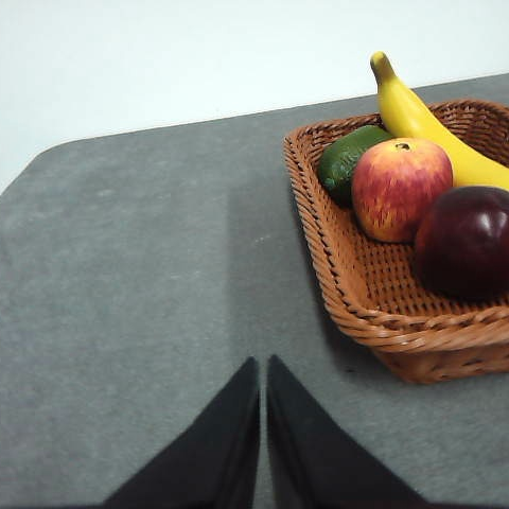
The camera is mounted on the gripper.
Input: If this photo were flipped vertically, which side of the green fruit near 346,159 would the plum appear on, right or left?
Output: Right.
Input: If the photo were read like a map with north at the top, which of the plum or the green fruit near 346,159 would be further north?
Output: The green fruit.
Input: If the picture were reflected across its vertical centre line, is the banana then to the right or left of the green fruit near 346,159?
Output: Left.
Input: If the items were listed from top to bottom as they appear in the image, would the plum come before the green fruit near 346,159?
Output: No.
